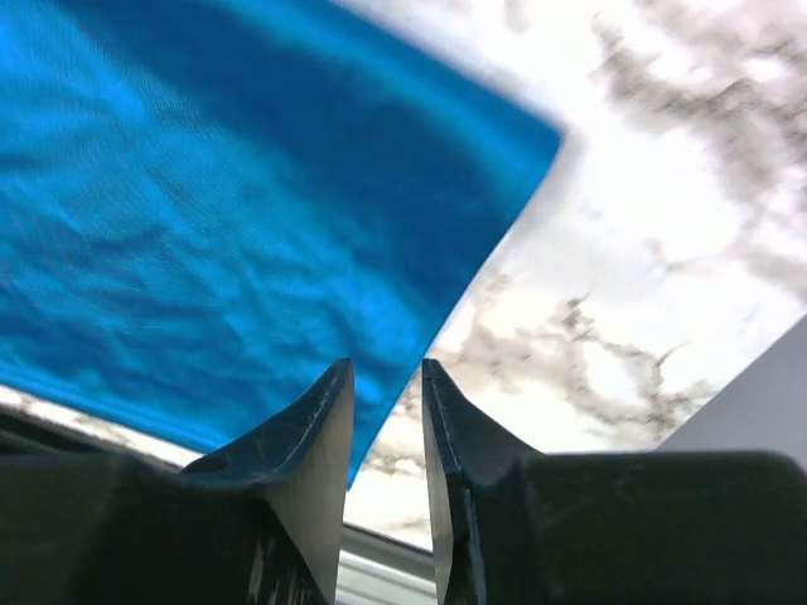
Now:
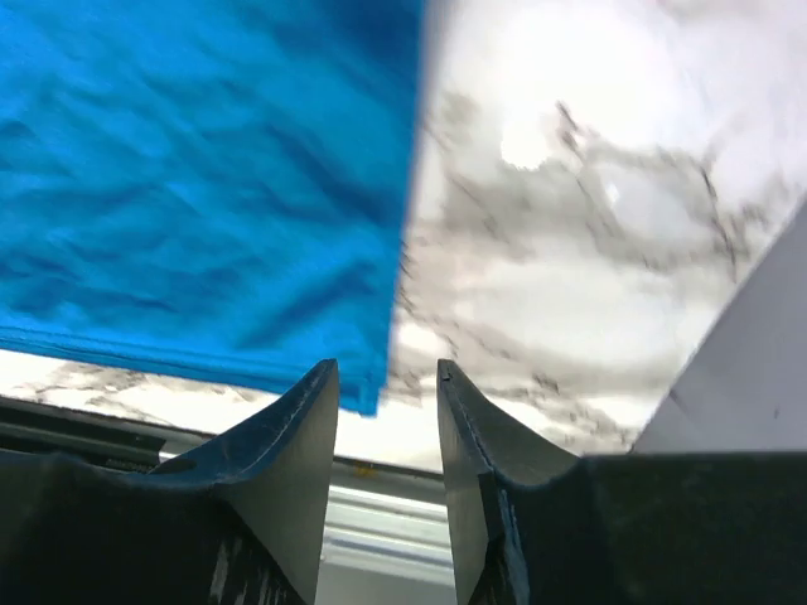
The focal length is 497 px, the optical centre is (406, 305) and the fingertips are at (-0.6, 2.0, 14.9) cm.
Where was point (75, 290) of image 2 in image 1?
[103, 363]
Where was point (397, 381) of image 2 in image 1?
[378, 460]
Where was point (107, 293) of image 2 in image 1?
[133, 372]
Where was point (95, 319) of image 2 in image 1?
[111, 388]
